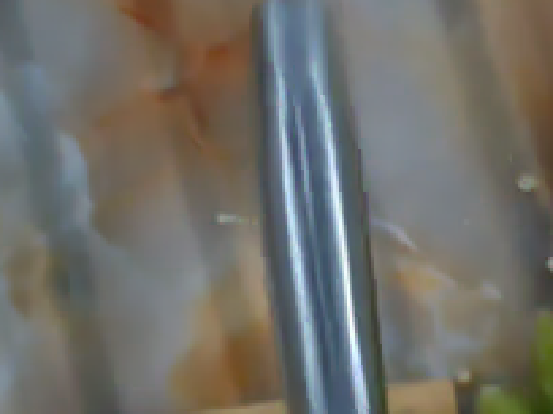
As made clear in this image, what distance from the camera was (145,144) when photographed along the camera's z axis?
33.7cm

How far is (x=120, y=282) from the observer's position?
0.332 meters

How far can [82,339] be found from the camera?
33.0 cm

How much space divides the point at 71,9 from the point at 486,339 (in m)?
0.146

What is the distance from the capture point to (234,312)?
12.87 inches

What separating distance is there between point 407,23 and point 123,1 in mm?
79

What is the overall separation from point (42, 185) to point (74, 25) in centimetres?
4.5

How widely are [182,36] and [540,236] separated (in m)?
0.112

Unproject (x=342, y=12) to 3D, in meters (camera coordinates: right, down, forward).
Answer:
(0.018, -0.054, 0.337)

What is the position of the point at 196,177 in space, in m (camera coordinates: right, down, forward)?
(-0.022, -0.008, 0.334)

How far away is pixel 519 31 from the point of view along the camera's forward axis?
13.02 inches

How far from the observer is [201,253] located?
0.330 metres

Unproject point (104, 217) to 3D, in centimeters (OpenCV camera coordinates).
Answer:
(-4.6, 0.3, 33.5)

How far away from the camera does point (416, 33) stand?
0.334 meters

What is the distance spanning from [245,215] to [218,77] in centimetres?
3.9

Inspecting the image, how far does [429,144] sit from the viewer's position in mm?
328

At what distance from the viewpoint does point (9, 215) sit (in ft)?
1.107

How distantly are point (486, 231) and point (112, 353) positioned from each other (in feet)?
0.344
